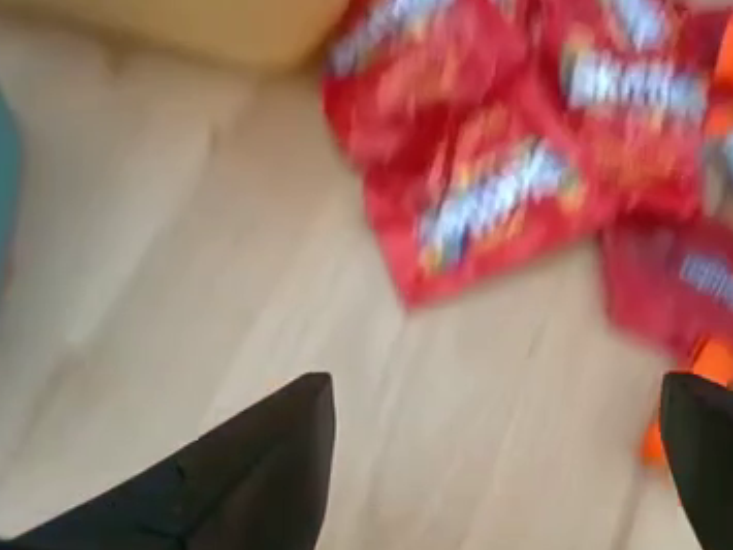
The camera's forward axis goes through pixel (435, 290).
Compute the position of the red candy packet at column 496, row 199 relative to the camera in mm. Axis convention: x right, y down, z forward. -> (22, -33, 243)
